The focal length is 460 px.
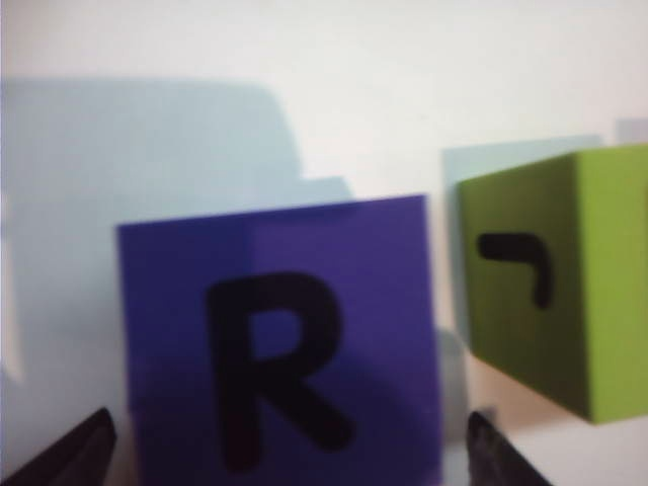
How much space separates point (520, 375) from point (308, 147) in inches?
3.09

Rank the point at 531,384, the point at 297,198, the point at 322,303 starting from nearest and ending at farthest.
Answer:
the point at 322,303 → the point at 531,384 → the point at 297,198

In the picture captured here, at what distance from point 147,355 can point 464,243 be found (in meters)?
0.091

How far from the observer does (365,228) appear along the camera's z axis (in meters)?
0.076

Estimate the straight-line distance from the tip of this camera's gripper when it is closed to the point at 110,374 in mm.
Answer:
54

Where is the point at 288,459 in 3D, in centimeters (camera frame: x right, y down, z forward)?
(-0.7, 3.5, 7.6)

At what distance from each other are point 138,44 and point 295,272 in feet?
0.273

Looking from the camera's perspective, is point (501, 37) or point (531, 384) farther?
point (501, 37)

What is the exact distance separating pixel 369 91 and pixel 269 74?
2.7 centimetres

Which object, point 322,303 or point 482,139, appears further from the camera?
point 482,139

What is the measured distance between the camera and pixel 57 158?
116 millimetres

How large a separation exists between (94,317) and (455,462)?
0.108m

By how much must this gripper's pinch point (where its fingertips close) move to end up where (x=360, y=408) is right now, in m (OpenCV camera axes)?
(0.014, -0.010, -0.018)

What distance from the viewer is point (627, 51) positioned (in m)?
0.139

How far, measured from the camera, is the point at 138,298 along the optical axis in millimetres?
72

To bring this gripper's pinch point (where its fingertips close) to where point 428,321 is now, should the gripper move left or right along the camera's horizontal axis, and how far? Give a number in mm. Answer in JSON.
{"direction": "right", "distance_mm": 26}

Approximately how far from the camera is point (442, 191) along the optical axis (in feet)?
0.432

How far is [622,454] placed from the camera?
143 mm

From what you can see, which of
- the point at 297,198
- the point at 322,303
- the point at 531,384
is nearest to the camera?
the point at 322,303

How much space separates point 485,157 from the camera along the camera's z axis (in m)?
0.133

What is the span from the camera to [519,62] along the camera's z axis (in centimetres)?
13.4

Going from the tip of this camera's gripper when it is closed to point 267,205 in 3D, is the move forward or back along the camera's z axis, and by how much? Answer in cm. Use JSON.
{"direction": "forward", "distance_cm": 2.9}

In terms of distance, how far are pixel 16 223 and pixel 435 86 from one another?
0.116 m

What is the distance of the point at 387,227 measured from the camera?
0.253 ft

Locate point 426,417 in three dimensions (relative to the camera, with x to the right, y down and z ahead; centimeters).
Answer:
(1.6, 3.0, 7.9)

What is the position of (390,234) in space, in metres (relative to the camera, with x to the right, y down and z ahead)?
(0.010, -0.002, 0.077)
